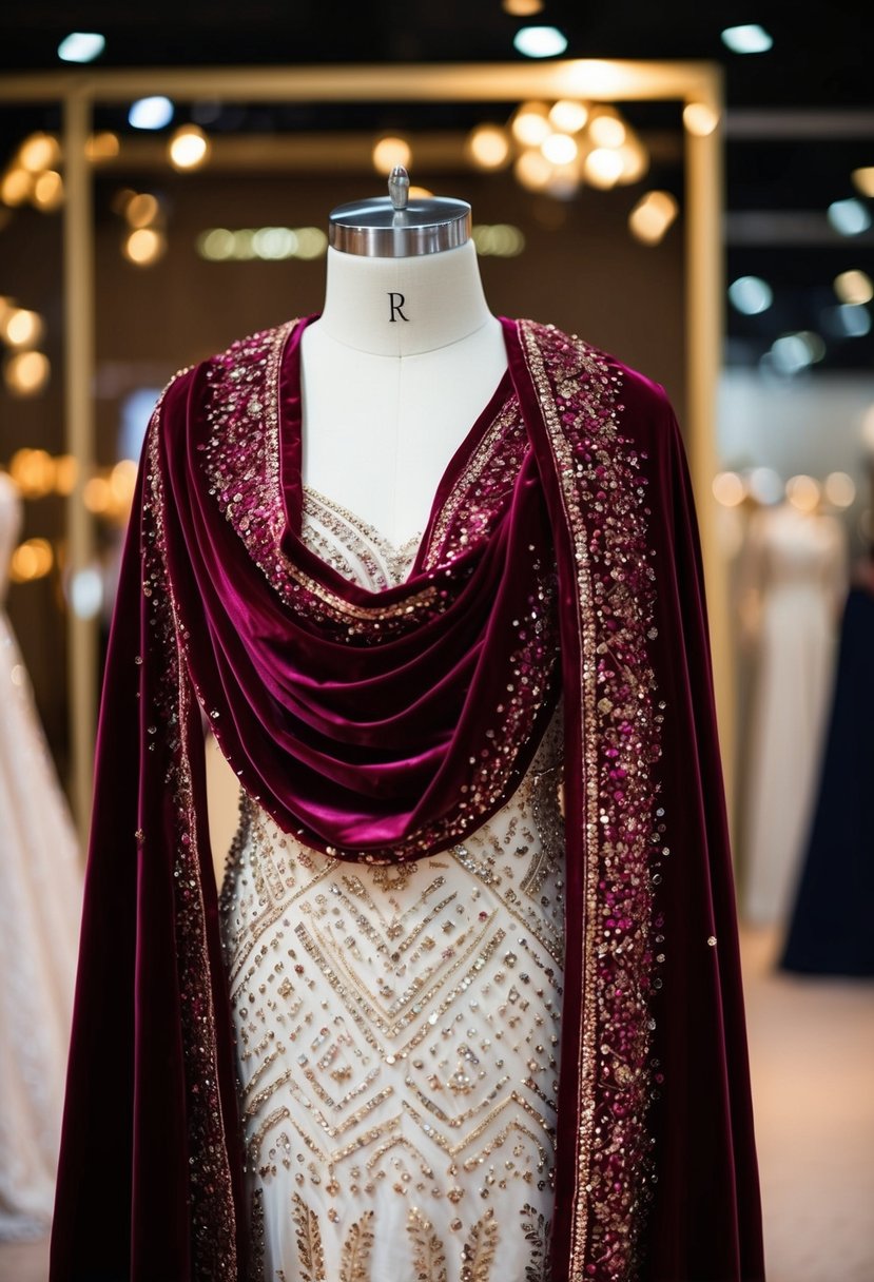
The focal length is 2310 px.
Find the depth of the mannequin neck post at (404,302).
155 centimeters.
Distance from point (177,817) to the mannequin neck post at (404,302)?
38 centimeters.
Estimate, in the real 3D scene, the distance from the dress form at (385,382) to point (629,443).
17 centimeters.
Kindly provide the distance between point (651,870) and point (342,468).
33 centimeters.
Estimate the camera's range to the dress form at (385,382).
154 centimeters.
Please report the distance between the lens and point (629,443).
150 centimeters.
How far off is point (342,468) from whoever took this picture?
151 centimeters.
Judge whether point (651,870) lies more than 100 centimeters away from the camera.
Yes.
